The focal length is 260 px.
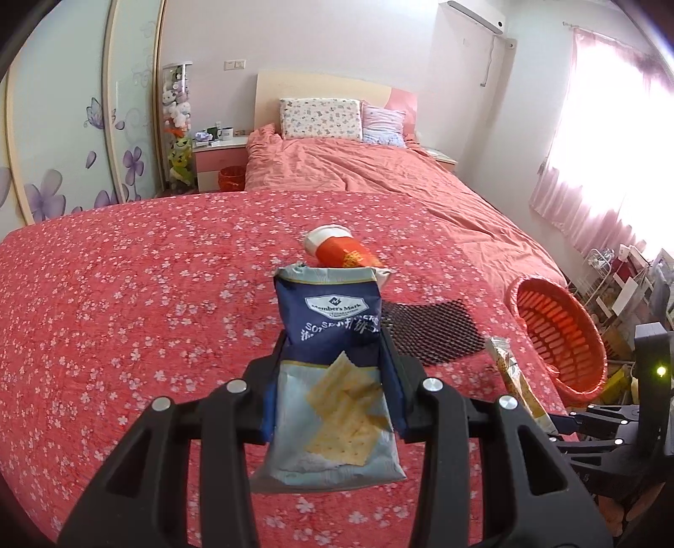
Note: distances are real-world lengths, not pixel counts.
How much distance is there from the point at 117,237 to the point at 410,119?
2462mm

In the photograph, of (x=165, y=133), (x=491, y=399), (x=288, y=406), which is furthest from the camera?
(x=165, y=133)

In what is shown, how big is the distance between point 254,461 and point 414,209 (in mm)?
492

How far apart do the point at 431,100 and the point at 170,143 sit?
2.427 metres

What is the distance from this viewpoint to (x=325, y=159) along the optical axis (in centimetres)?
144.3

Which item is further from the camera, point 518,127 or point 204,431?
point 518,127

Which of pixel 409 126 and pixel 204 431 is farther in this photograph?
pixel 409 126

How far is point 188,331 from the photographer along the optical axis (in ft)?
0.727

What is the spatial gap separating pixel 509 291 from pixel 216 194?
1.813 feet

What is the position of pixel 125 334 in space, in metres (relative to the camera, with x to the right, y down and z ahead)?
(-0.217, 0.061, 0.198)

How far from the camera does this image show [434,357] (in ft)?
0.798

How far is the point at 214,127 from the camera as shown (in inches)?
67.17

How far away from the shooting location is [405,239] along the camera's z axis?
0.403 meters

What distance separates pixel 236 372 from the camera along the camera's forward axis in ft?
0.665

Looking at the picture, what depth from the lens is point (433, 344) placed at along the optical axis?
0.834 feet

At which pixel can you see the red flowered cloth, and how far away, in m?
(126,295), 0.233 m

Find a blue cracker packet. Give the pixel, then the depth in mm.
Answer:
(332, 371), 98 mm

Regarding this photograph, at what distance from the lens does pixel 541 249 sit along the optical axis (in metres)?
1.044

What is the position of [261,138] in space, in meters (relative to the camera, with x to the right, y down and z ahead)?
(-0.508, -0.947, 1.555)
